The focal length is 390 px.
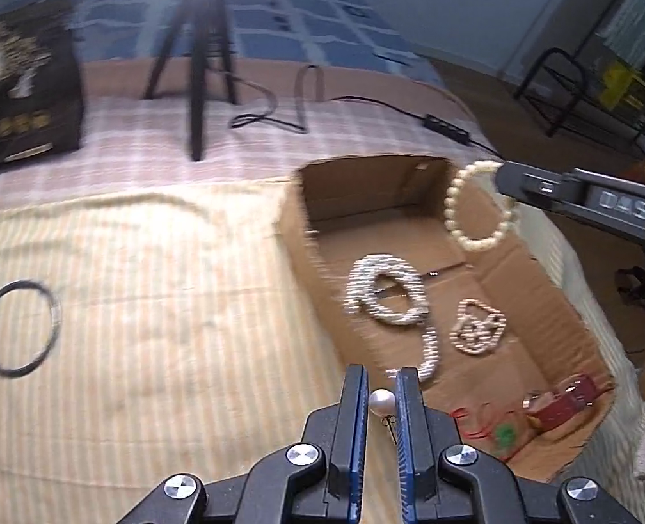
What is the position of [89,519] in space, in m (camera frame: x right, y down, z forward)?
(-0.138, 0.139, 0.157)

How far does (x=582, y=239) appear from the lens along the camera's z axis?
1.12 m

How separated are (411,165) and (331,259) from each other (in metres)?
0.11

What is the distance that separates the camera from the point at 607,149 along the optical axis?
184.4cm

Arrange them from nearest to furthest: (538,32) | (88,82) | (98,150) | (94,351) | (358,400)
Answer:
1. (358,400)
2. (94,351)
3. (98,150)
4. (88,82)
5. (538,32)

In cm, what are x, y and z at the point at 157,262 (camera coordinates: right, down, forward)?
(-12.0, -0.1, 27.0)

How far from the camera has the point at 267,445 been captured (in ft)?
0.70

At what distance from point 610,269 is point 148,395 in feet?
4.42

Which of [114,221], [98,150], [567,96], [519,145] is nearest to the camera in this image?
[114,221]

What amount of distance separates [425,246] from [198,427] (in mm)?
240

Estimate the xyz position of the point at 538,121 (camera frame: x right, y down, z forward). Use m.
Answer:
(1.049, -0.721, 1.664)

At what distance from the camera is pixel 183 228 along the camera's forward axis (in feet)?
0.96

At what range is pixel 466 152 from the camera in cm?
49.2

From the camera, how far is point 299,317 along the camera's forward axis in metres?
0.27

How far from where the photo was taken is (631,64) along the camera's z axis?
4.551 feet

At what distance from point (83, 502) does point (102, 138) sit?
31.7 centimetres

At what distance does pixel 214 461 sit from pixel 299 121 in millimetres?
355

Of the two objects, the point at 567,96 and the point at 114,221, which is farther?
the point at 567,96

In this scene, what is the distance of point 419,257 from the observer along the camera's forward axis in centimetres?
33.4

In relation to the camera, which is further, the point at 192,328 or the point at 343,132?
the point at 343,132

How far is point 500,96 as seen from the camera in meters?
1.70

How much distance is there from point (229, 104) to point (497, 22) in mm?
1859

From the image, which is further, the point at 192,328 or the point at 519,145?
the point at 519,145
